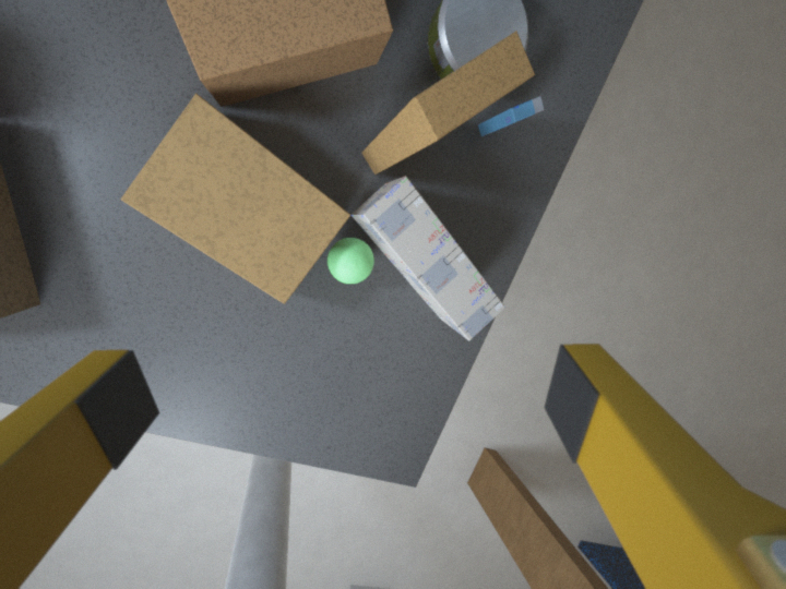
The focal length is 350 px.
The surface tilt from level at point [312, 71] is 90 degrees.
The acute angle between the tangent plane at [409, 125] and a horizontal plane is 90 degrees.
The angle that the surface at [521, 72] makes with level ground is 0 degrees.
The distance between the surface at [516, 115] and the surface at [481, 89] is 5 inches.
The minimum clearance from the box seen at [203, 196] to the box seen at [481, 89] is 2 inches.
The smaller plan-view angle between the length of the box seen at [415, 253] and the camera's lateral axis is 50 degrees.
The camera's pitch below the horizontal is 71 degrees.
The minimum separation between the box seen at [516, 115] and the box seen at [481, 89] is 2 inches.
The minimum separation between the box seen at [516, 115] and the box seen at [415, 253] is 4 inches.
